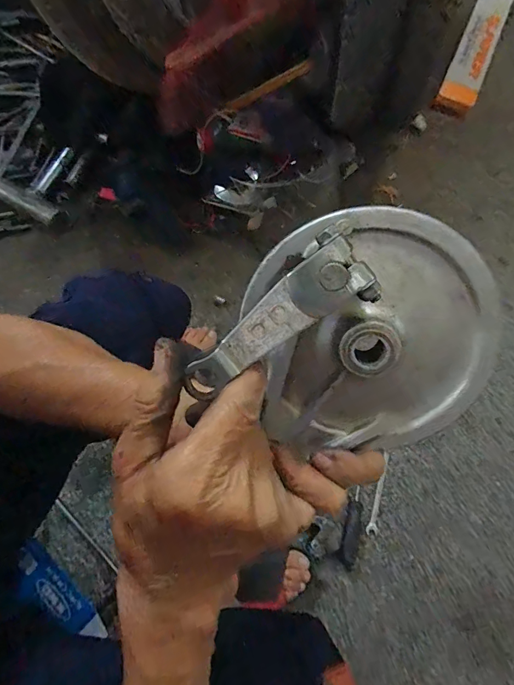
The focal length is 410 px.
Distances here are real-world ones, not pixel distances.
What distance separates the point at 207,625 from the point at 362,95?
76.2 centimetres

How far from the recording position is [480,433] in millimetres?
763

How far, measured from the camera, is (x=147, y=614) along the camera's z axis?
19.8cm

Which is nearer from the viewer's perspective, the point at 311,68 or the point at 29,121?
the point at 311,68

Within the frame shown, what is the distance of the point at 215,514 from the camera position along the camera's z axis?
16.9 centimetres

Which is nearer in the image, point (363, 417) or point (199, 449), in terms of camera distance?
point (199, 449)

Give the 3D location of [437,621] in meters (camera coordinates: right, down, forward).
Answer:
(0.288, 0.448, 0.705)

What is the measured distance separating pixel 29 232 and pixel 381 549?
0.906m

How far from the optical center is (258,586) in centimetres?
64.2

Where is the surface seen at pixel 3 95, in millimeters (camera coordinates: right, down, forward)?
(-570, -556, 871)

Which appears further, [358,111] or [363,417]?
[358,111]

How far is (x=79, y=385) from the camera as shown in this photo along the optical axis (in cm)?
26.7

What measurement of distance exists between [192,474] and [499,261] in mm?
891

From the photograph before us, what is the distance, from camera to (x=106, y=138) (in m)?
0.813

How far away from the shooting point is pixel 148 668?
205mm

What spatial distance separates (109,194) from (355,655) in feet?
3.091

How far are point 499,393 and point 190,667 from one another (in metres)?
0.750

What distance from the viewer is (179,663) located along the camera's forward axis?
0.209 m

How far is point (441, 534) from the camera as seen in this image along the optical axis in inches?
28.66

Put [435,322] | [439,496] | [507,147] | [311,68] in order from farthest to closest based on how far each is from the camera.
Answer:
[507,147], [439,496], [311,68], [435,322]

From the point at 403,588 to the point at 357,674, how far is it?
0.472 ft

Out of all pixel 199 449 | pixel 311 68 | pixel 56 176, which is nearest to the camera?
pixel 199 449

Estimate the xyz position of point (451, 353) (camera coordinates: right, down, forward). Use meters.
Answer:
(0.101, 0.005, 0.222)
